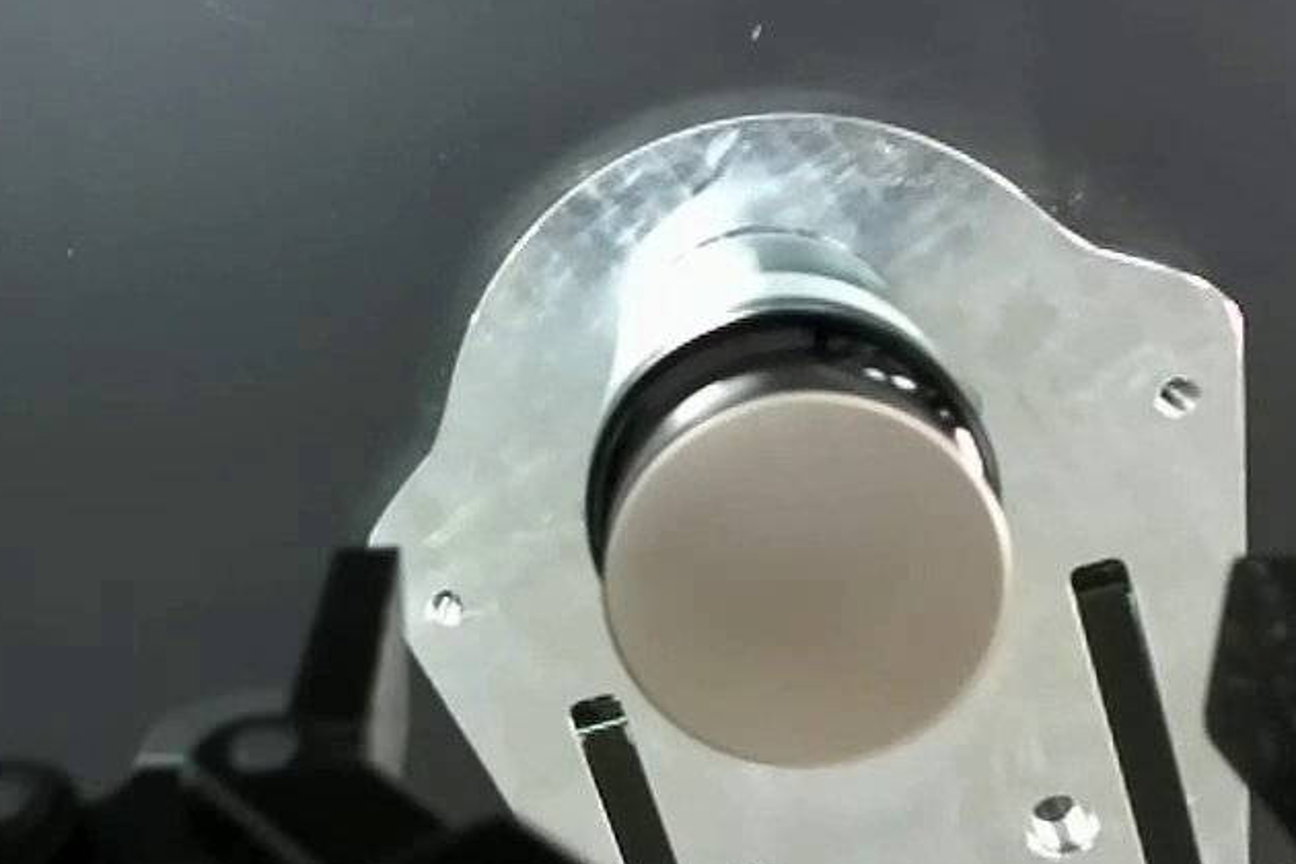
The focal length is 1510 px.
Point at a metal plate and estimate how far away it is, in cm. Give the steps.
Pixel: (1064, 326)
Opposite edges: (375, 531), (1243, 524)
Apparent size = √((1243 - 375)² + (531 - 524)²) = 868 px
Physical size ≈ 18.4 cm
Distance from the camera = focal length · physical size / apparent size = 1510 · 18.4 / 868 = 32.0 cm
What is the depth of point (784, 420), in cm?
19.6
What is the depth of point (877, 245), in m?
0.304
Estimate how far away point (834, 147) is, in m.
0.300
